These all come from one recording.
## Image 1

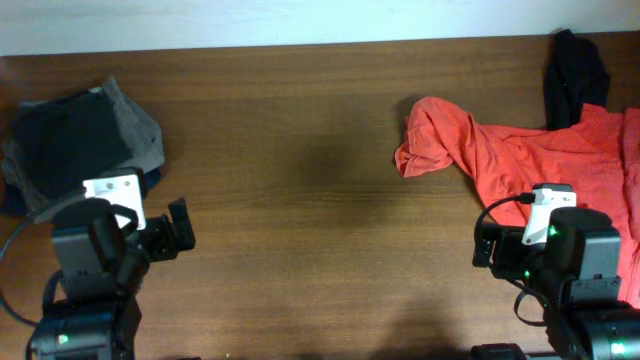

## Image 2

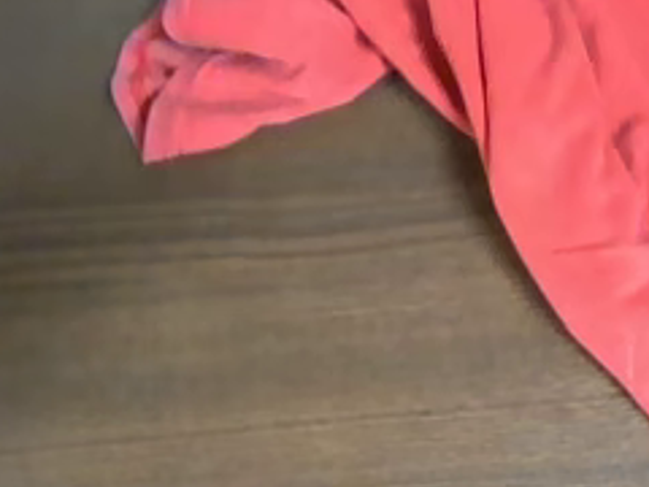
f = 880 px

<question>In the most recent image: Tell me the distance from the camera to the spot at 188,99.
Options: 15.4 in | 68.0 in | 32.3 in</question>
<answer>15.4 in</answer>
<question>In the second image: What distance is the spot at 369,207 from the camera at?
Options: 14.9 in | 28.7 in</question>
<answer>14.9 in</answer>
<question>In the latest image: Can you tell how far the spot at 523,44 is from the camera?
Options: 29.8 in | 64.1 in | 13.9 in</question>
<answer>13.9 in</answer>
